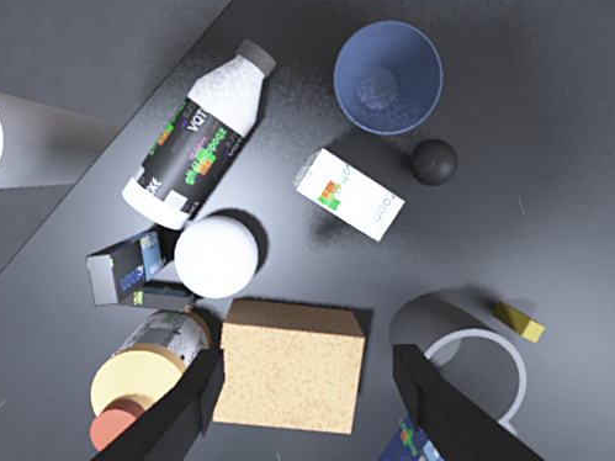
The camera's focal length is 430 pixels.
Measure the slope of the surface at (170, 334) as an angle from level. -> Around 90°
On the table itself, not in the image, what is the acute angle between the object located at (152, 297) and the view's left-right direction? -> Around 7°
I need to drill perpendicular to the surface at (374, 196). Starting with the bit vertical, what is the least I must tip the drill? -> Around 0°
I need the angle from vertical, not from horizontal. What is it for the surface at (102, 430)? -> Around 90°
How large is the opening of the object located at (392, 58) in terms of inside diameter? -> Around 3 inches
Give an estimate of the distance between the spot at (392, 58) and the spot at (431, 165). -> Around 4 inches
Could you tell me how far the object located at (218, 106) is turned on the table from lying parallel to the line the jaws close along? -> Around 53°
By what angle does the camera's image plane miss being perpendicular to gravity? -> Around 8°
